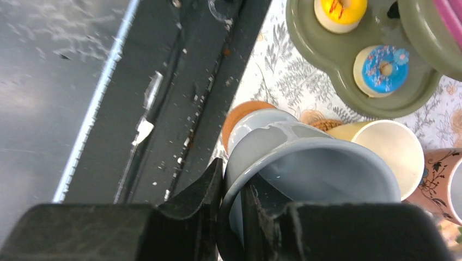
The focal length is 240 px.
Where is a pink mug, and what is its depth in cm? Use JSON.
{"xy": [437, 195], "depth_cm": 23.6}
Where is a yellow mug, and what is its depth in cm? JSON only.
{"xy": [382, 135], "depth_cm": 24.6}
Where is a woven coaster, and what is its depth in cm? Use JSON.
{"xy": [324, 122], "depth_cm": 32.3}
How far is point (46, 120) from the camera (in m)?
0.284
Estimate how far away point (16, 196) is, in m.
0.281
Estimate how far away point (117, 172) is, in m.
0.293
